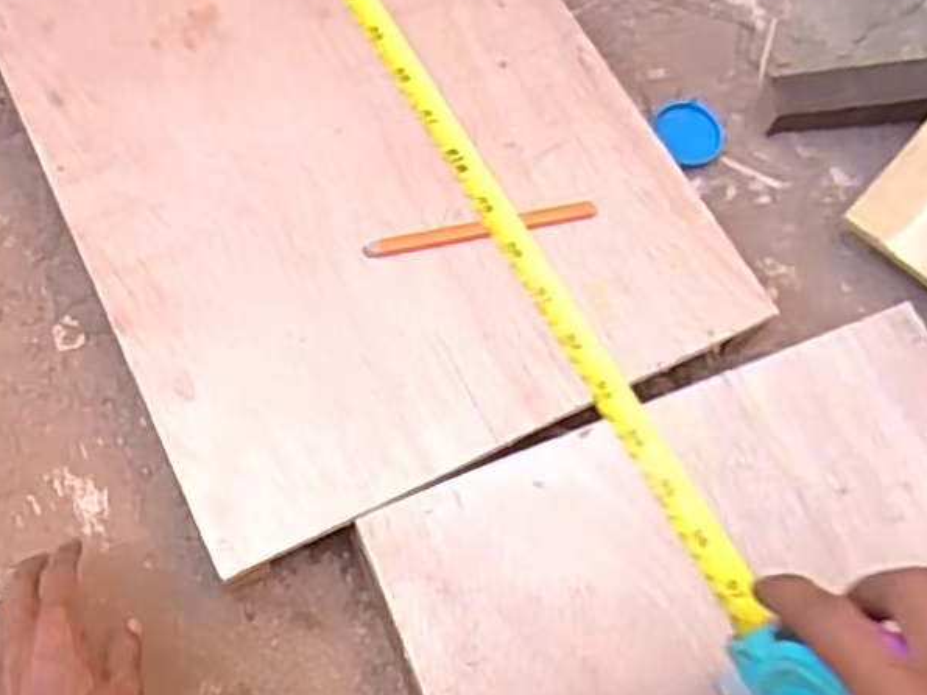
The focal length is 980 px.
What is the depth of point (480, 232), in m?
0.666
